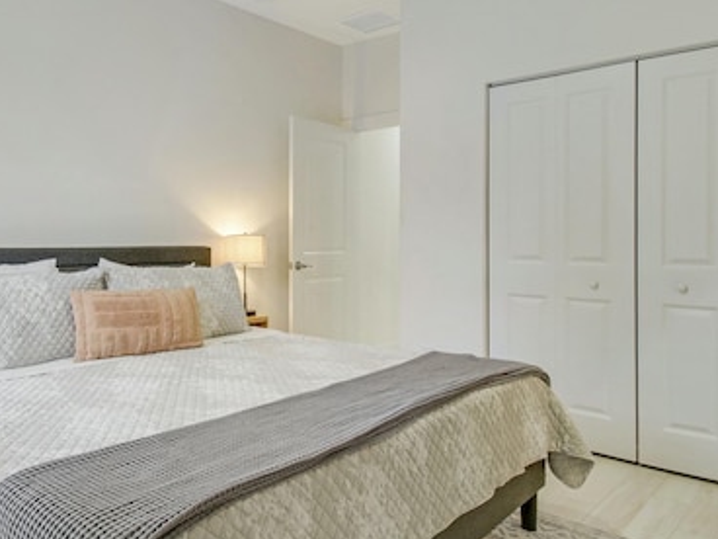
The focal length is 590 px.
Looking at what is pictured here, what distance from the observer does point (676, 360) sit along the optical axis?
10.6 ft

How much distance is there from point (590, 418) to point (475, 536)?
5.54 feet

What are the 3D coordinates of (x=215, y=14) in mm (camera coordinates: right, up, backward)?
(-982, 1739, -3874)

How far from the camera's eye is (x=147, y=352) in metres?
2.47

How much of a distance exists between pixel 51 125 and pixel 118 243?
29.9 inches

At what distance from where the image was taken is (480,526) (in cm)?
204

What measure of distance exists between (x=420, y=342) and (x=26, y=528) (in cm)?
306

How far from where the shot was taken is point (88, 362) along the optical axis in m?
2.28

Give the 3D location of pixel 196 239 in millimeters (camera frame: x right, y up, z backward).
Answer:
(-1096, 203, -3833)

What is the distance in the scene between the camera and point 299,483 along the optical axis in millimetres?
1287

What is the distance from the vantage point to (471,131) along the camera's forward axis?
3.73 metres

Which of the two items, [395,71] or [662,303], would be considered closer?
[662,303]

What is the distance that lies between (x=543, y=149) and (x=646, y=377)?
1.30 m

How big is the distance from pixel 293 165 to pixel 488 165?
136 centimetres

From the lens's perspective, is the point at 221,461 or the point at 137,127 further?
the point at 137,127

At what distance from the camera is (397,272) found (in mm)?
5546

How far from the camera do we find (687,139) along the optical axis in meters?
3.13

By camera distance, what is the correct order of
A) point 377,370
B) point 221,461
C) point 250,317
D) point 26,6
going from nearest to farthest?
point 221,461, point 377,370, point 26,6, point 250,317

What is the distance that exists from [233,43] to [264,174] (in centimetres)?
95

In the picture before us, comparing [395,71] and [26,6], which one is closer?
[26,6]

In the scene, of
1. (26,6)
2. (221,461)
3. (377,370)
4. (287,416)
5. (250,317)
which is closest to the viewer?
(221,461)

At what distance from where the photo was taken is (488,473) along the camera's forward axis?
1974 mm

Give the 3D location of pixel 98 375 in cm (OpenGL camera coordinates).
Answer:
(-96, -39, -206)
